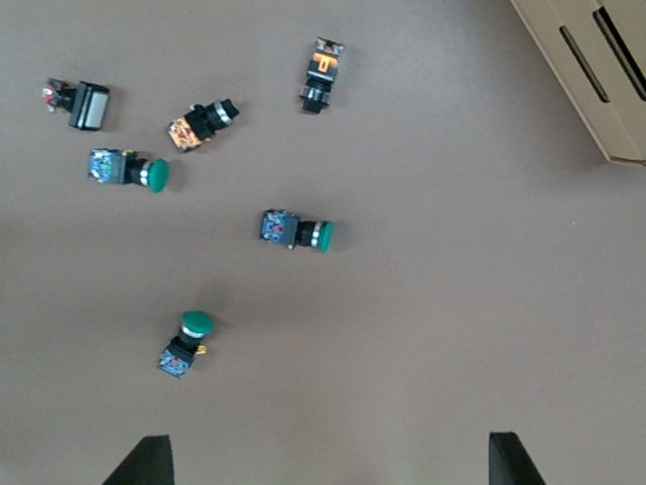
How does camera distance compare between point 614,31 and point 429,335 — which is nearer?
point 614,31

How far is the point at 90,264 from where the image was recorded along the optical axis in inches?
26.29

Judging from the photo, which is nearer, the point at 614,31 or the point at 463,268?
the point at 614,31

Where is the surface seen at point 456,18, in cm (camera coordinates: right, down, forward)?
(14.7, -24.6, 58.0)

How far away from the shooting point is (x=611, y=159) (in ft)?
1.938

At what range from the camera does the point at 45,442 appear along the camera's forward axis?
28.56 inches

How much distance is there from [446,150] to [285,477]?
0.473m

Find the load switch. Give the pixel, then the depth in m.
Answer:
(281,228), 0.614 m

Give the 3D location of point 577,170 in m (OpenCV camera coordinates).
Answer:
(0.298, -0.085, 0.607)

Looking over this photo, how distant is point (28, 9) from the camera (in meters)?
0.607

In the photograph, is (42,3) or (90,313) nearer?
(42,3)

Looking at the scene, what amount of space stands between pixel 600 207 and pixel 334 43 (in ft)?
1.191

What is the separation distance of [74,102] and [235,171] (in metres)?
0.182

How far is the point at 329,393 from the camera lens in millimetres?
688

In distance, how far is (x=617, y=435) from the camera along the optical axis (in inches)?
26.68

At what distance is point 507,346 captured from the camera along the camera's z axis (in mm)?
660

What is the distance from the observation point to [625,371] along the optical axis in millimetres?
657

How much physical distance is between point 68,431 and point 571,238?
26.89 inches
